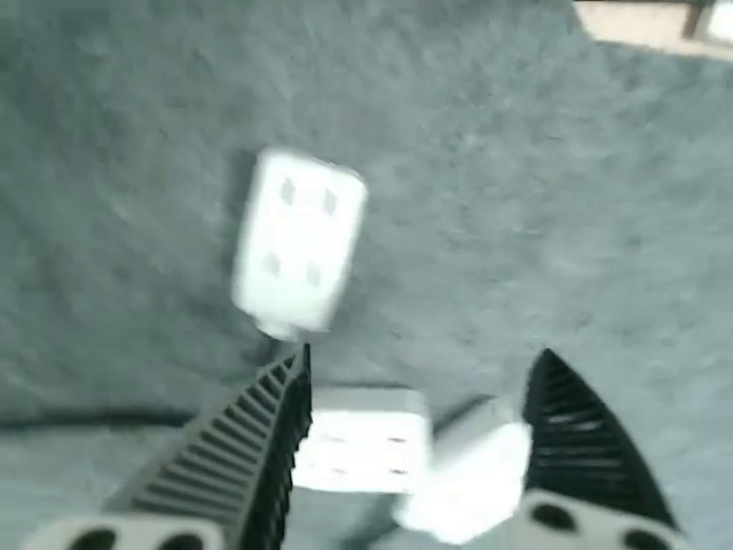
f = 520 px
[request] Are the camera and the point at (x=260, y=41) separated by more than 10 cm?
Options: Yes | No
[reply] Yes
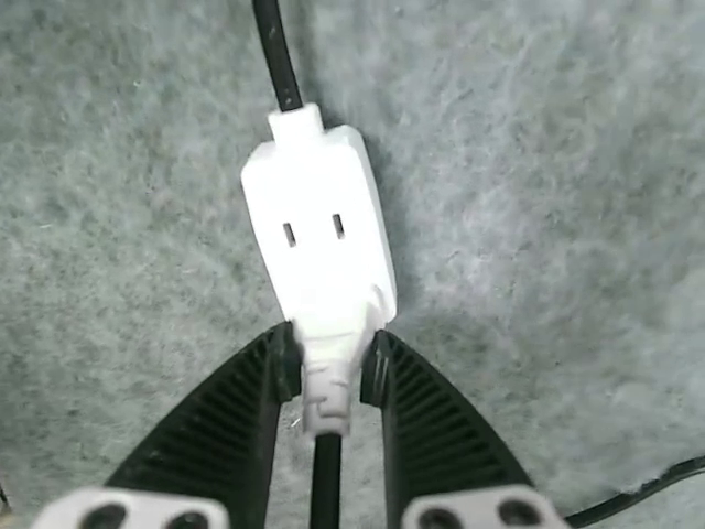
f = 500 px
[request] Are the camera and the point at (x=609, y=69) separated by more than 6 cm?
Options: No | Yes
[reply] Yes
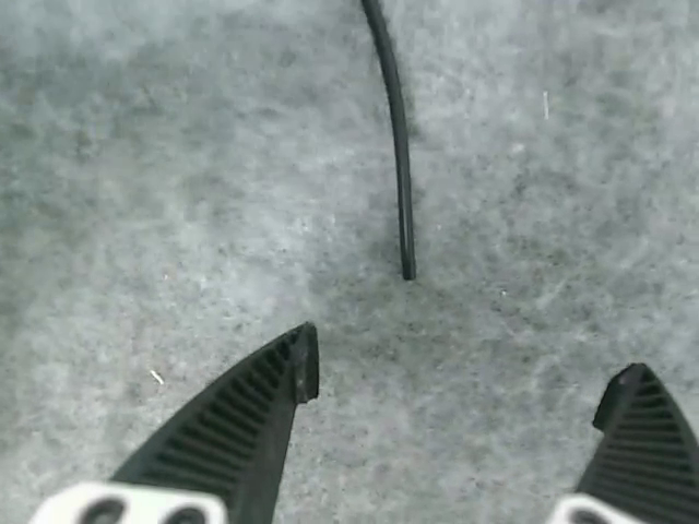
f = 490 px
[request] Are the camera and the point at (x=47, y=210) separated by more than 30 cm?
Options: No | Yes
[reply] No
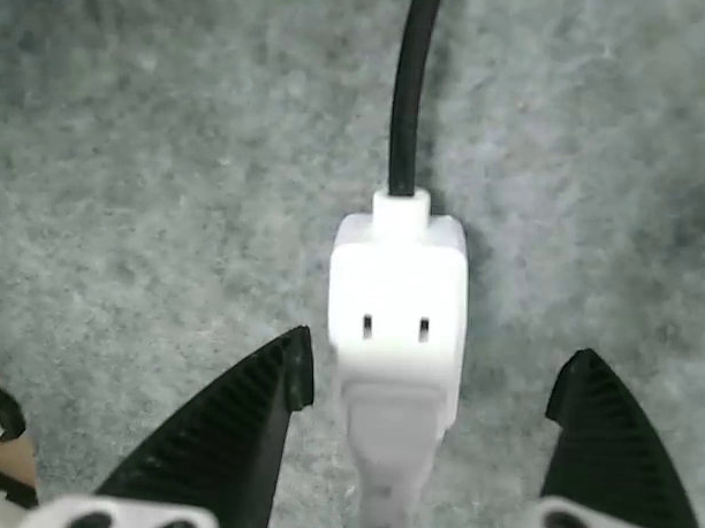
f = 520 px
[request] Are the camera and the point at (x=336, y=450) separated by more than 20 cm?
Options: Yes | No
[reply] No
